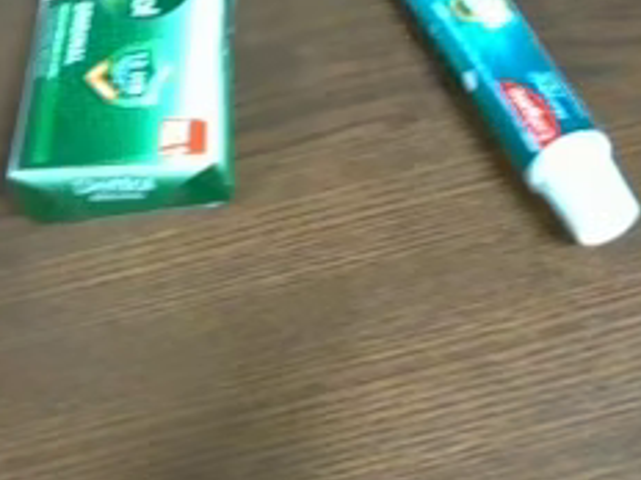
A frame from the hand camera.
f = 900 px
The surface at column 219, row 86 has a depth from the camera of 9.5 in.
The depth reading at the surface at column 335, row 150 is 10.2 in.
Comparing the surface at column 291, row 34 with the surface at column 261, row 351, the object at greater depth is the surface at column 291, row 34.
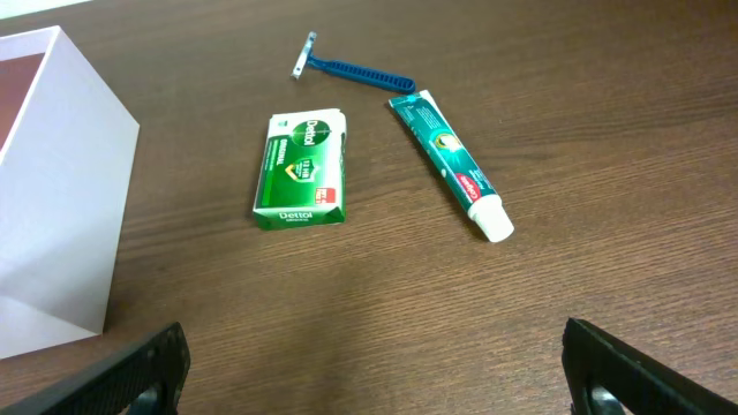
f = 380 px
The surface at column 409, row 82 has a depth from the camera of 12.4 in.
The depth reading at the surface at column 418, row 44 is 14.2 in.
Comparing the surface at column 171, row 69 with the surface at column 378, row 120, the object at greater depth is the surface at column 171, row 69.
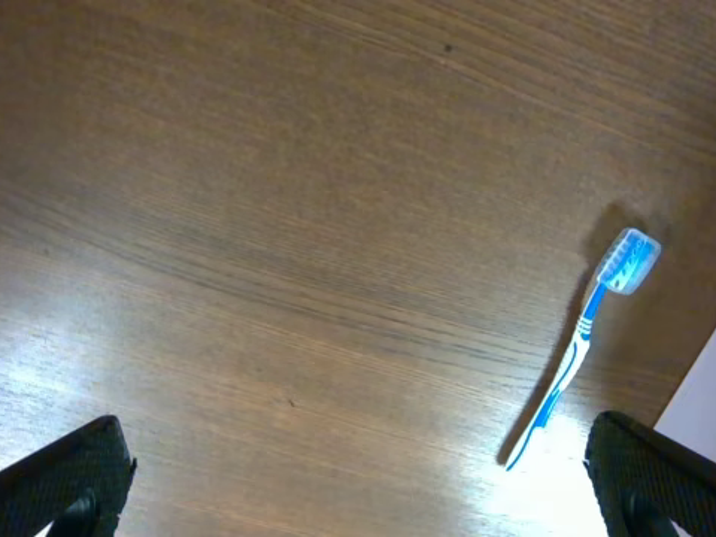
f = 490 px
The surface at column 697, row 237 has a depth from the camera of 11.2 in.
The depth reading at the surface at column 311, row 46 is 10.2 in.
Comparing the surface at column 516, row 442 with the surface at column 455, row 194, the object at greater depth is the surface at column 516, row 442.
